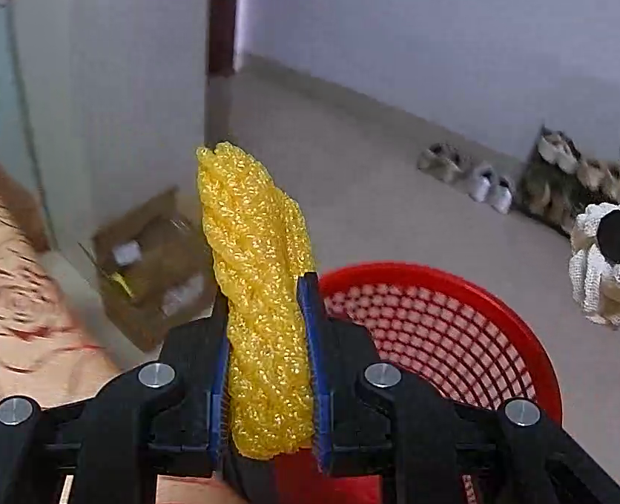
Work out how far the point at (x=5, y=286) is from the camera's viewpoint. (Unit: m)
Maybe 0.256 m.
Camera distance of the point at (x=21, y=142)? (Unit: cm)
Estimated at 87.2 cm.
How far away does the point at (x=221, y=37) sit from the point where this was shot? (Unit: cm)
202.3 cm, roughly.
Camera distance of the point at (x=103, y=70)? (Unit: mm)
The depth is 689 mm.
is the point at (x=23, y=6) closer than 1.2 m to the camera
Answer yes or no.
yes
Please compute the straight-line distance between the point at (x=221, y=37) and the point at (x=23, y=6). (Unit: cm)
Roughly 150.2 cm in a straight line.
